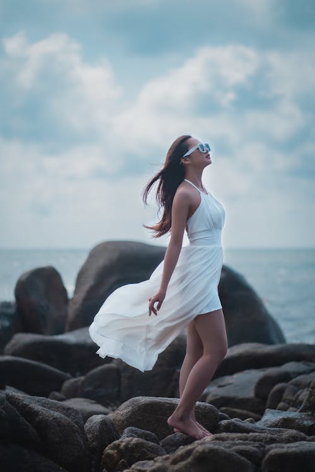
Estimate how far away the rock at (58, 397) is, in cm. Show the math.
Edges: (48, 395), (66, 399)
True size ≈ 24.5 cm
Apparent size = √((66 − 48)² + (399 − 395)²) = 18 px
Focal length ≈ 660 px
Depth = focal length × true size ÷ apparent size = 660 × 24.5 ÷ 18 = 898.3 cm
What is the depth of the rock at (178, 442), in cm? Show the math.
Edges: (165, 451), (193, 438)
True size ≈ 23.1 cm
Apparent size = √((193 − 165)² + (451 − 438)²) = 31 px
Depth = focal length × true size ÷ apparent size = 660 × 23.1 ÷ 31 = 491.8 cm
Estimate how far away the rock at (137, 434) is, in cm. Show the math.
Edges: (121, 434), (158, 440)
True size ≈ 27.9 cm
Apparent size = √((158 − 121)² + (440 − 434)²) = 37 px
Depth = focal length × true size ÷ apparent size = 660 × 27.9 ÷ 37 = 497.7 cm
